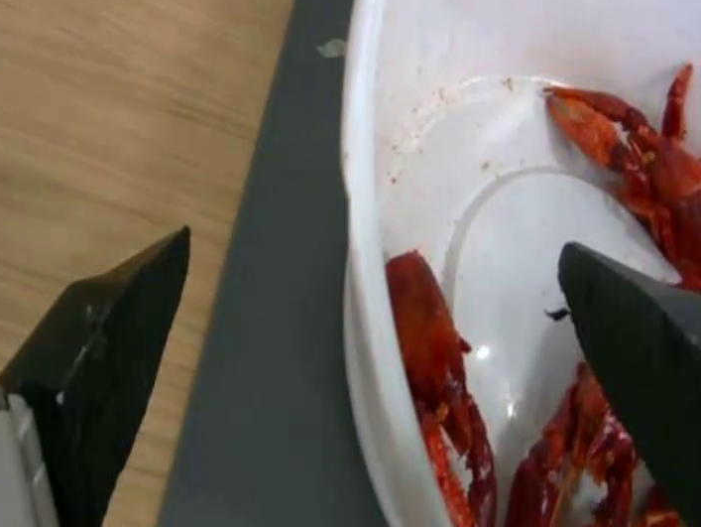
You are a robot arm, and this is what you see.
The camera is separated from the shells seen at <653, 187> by 21.5cm.
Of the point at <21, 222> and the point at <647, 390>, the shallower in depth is the point at <647, 390>.
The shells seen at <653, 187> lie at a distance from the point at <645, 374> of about 14.5cm.
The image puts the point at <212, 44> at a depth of 21.8cm.
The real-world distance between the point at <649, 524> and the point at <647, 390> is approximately 9.3cm.
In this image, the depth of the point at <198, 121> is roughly 20.6cm.
